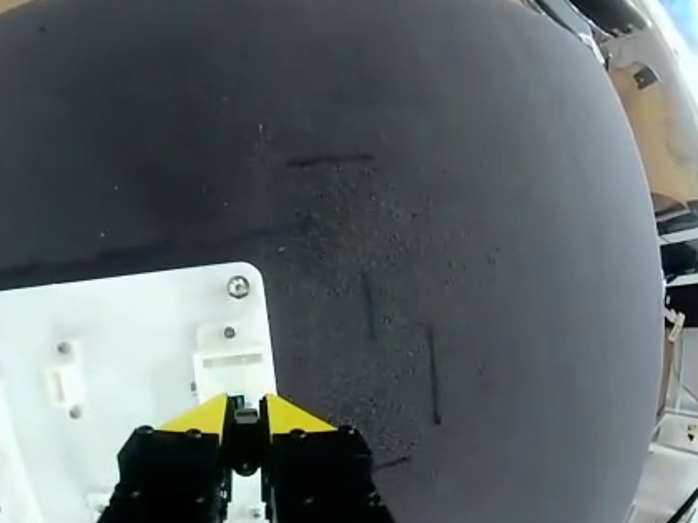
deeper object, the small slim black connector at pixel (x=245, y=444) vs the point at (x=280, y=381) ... the point at (x=280, y=381)
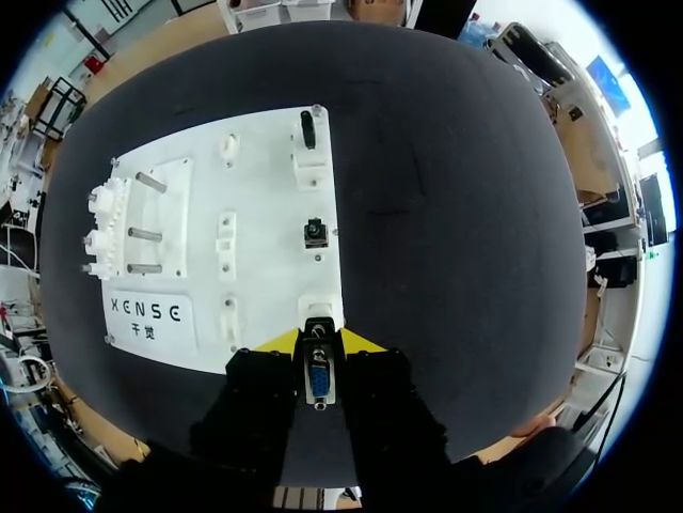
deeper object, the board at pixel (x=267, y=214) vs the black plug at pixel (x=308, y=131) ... the board
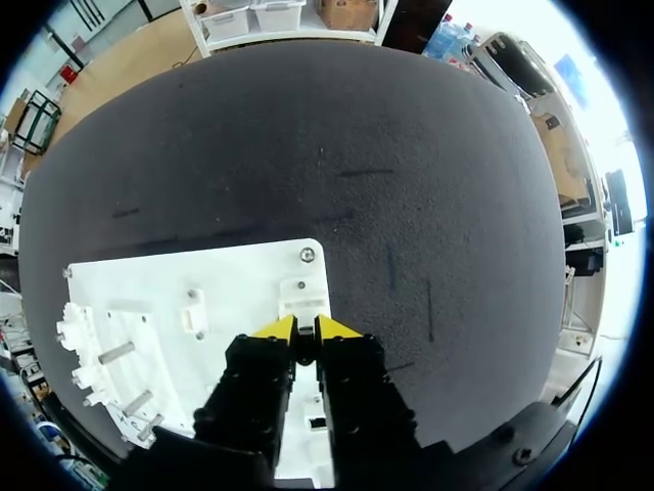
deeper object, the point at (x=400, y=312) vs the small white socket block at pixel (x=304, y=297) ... the point at (x=400, y=312)
